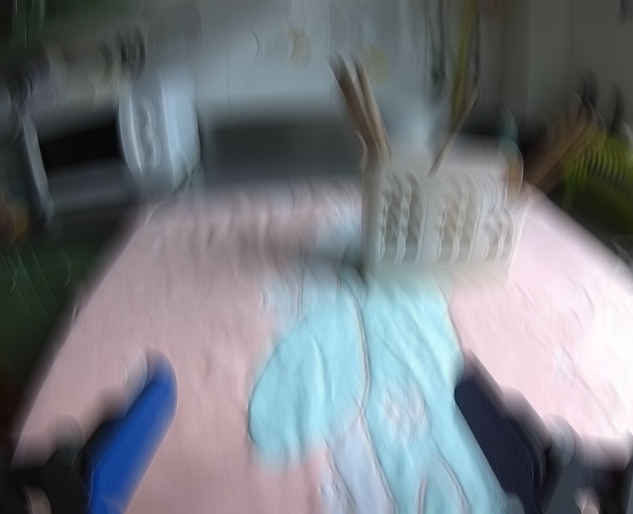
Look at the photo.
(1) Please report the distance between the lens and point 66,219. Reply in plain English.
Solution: The camera is 0.651 m from point 66,219.
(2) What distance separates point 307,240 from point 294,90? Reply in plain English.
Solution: Close to 0.753 m.
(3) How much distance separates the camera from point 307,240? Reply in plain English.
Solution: Roughly 0.477 m from the viewpoint.
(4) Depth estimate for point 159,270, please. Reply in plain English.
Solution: The camera is 0.414 m from point 159,270.
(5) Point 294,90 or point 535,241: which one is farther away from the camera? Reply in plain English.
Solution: Point 294,90 is deeper.
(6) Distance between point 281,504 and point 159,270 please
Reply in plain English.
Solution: approx 0.329 m
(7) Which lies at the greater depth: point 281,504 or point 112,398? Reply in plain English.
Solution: I think point 112,398.
